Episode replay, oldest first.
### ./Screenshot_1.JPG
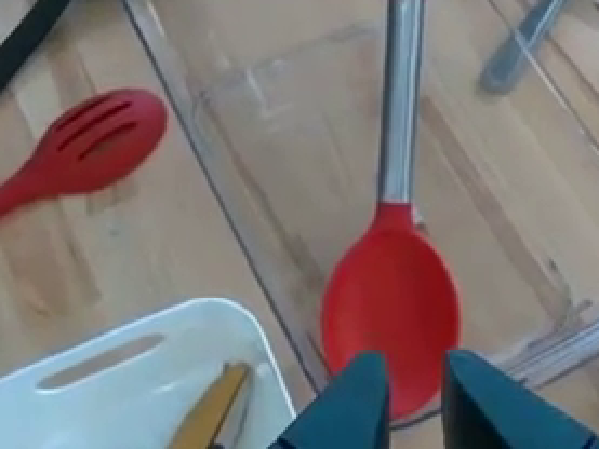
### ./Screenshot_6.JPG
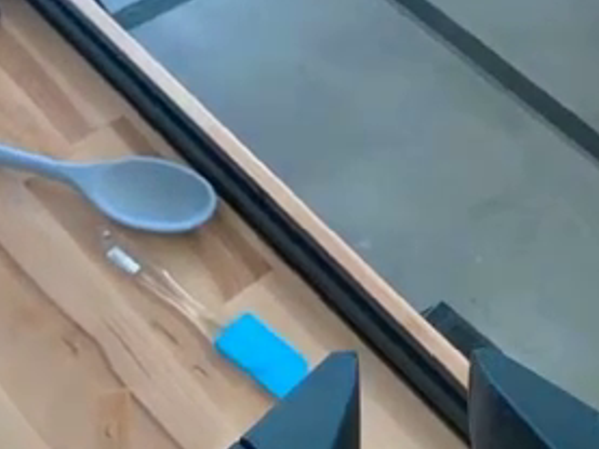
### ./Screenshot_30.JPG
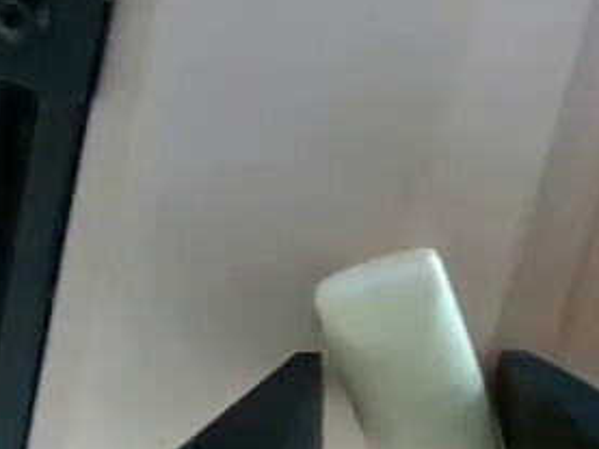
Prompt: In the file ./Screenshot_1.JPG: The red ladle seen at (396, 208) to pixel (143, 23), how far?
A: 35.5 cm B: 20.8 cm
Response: B

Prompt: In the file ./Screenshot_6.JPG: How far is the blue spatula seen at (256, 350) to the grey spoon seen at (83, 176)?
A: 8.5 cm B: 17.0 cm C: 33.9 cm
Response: B

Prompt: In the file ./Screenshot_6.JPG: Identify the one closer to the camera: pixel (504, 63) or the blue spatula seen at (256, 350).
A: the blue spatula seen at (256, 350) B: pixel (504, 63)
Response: A

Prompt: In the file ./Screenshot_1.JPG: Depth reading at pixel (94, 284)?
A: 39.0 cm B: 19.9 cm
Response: A

